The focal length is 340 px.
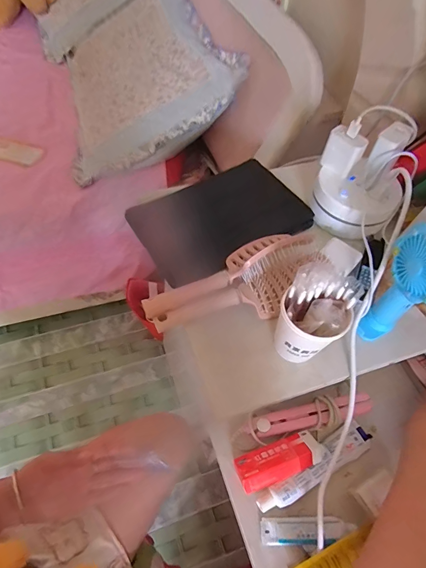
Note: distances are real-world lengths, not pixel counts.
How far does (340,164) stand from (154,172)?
0.553 m

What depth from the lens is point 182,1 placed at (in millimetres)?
1089

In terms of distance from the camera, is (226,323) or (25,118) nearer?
(226,323)

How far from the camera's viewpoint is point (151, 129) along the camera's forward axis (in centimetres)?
88.3

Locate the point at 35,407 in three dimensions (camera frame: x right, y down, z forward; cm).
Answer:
(-55.4, 38.8, 102.8)

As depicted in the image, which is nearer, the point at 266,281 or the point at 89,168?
the point at 266,281

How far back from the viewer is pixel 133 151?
89.9 centimetres

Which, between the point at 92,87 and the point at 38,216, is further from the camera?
the point at 92,87

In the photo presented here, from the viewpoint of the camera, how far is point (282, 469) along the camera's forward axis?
40.2 centimetres

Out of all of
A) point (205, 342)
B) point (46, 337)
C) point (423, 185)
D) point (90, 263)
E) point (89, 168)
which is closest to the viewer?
point (205, 342)

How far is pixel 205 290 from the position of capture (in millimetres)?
430

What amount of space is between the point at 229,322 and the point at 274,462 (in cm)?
17.9

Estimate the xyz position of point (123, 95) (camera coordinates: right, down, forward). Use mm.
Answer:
(-230, -479, 923)

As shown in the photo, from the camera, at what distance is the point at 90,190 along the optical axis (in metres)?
0.903

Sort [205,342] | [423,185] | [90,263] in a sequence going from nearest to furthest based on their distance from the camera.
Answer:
[205,342] < [423,185] < [90,263]

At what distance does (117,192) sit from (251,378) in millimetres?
707

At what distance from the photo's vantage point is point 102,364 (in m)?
1.139

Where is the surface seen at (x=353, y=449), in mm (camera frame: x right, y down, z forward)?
(188, 222, 443)

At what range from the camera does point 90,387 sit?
3.552 feet

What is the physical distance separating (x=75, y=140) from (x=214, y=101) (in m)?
0.392

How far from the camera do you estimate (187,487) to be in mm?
943

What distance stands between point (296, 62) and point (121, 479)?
0.791 m

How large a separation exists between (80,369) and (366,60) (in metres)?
1.086
